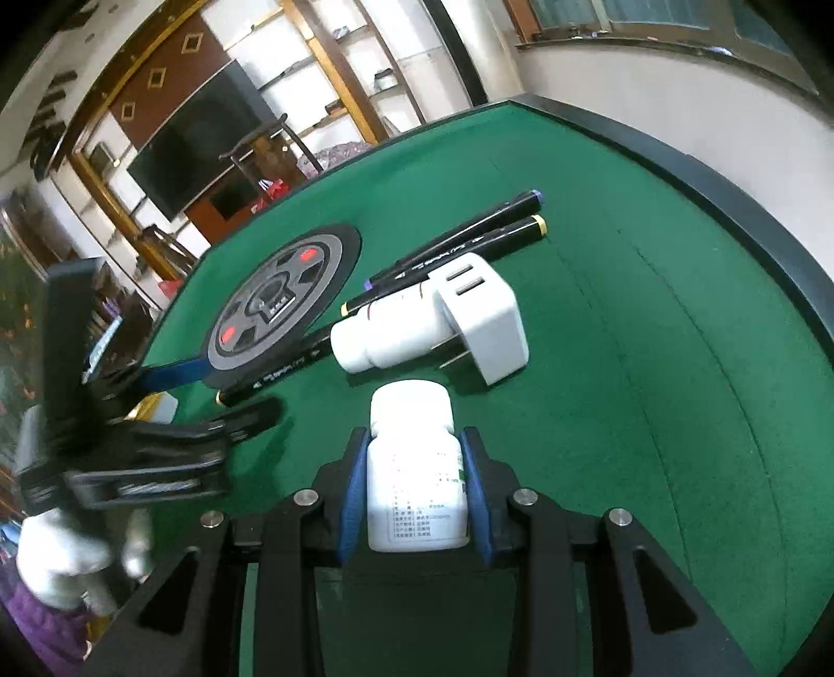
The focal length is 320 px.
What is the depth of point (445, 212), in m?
0.258
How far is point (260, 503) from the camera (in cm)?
15.4
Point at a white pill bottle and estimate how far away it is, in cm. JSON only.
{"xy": [415, 459], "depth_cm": 9.4}
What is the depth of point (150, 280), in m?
2.136
